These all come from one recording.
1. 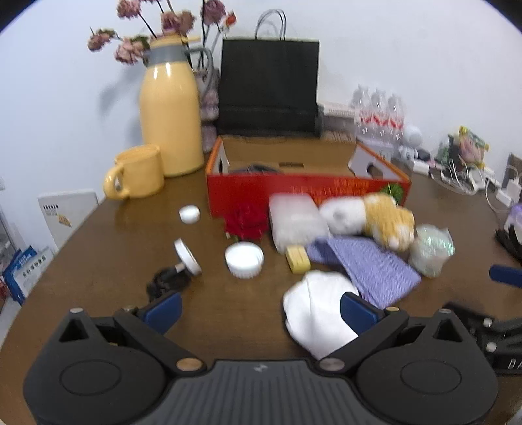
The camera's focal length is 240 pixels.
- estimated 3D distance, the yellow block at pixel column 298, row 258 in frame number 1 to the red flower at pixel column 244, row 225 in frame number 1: 7.9 cm
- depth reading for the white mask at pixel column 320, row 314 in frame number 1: 20.0 cm
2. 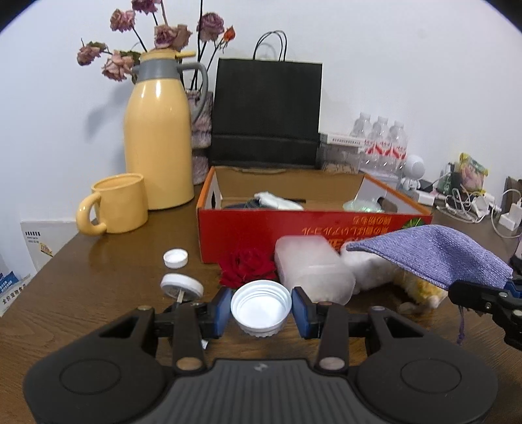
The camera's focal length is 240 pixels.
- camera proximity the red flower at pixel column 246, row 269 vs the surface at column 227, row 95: The red flower at pixel column 246, row 269
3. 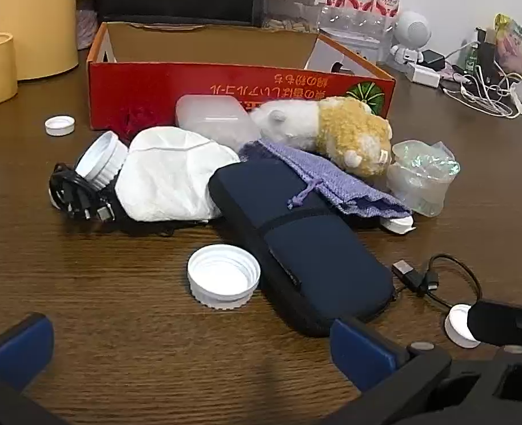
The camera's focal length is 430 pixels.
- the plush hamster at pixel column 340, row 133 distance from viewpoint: 34.7 cm
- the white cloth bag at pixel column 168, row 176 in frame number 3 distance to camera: 28.1 cm
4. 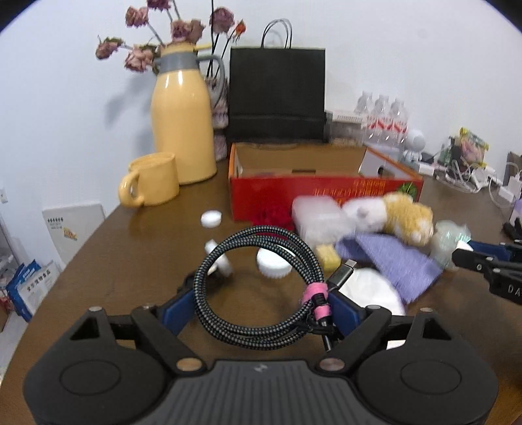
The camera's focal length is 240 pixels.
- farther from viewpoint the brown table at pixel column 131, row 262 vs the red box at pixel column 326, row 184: The red box
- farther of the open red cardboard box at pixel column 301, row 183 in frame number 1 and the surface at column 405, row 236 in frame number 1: The open red cardboard box at pixel column 301, row 183 in frame number 1
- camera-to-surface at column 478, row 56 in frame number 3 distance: 84.6 cm
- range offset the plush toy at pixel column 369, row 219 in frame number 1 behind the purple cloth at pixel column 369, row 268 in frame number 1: 4.6 cm
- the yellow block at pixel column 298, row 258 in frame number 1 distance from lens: 27.0 cm
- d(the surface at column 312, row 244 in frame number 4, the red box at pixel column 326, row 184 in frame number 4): 10.3 cm
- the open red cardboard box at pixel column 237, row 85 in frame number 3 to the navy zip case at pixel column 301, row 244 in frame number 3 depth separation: 15.8 cm
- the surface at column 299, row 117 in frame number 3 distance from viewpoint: 37.6 cm
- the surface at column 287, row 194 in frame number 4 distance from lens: 33.7 cm
